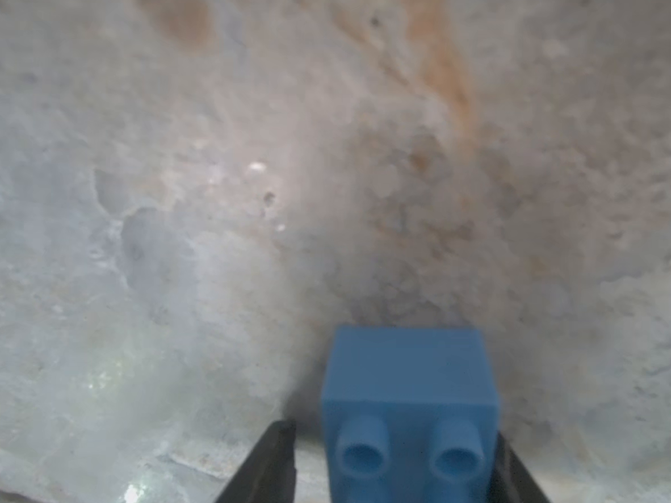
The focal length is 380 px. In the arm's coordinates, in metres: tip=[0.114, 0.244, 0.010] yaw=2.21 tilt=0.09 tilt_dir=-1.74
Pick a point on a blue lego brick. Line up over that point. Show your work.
Blue lego brick: pixel (409, 395)
Going straight down, the gripper lands at: (383, 434)
Gap right in the picture ≈ 0.006 m
Gap up in the picture ≈ 0.028 m
Picture right, in the arm's axes = (cos(yaw), sin(yaw)) = (cos(2.21), sin(2.21)) = (-0.597, 0.803)
Picture up, in the arm's axes = (-sin(yaw), cos(yaw)) = (-0.803, -0.597)
Move = gap right * picture right + gap up * picture up = 0.006 * (-0.597, 0.803) + 0.028 * (-0.803, -0.597) = (-0.026, -0.012) m
Target = tip + move = (0.114, 0.244) + (-0.026, -0.012) = (0.088, 0.232) m
Length of the move = sqrt((-0.026)^2 + (-0.012)^2) = 0.029 m
Lined up before moving (within 0.02 m)? 0.029 >= 0.02, so no
